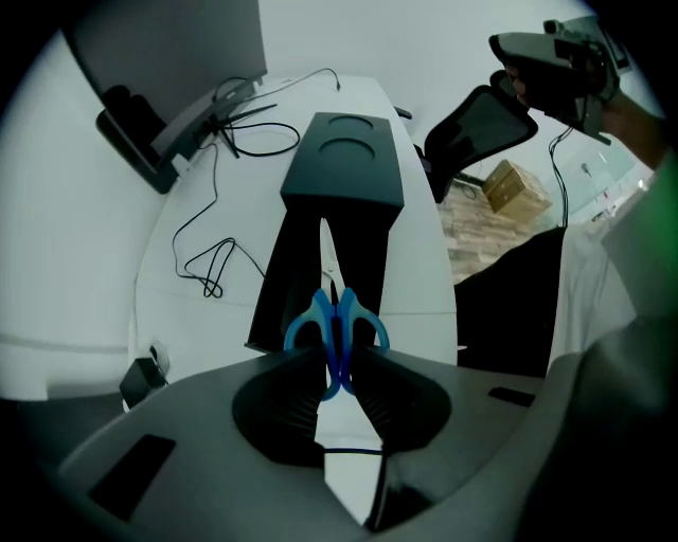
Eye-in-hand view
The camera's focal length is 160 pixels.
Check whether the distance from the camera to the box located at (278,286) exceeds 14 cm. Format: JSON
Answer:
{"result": true}
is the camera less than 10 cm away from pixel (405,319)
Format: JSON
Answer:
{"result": false}
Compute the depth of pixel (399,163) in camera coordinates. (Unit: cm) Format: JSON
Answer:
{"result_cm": 29.6}
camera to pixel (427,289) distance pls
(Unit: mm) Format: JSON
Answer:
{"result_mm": 217}
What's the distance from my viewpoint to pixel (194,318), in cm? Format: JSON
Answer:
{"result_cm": 19.0}
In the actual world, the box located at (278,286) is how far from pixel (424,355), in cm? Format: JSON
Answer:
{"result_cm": 21.6}
